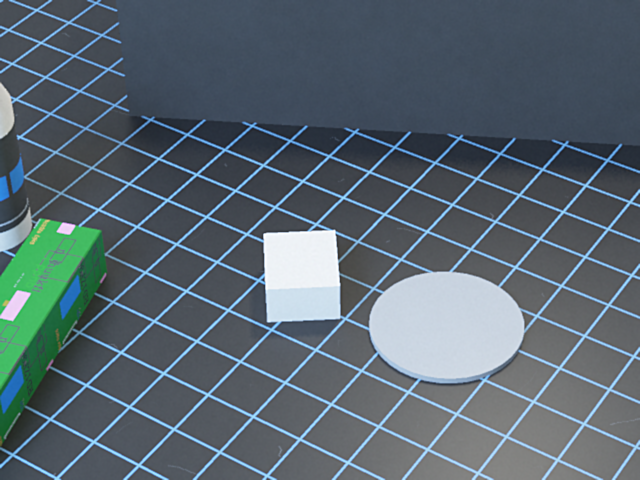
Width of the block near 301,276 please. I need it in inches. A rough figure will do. 2 inches.
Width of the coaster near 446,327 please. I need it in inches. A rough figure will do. 4 inches.
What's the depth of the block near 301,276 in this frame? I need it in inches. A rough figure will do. 41 inches.
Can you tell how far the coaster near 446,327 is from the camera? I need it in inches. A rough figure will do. 41 inches.
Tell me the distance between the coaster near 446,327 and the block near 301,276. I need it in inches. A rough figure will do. 4 inches.
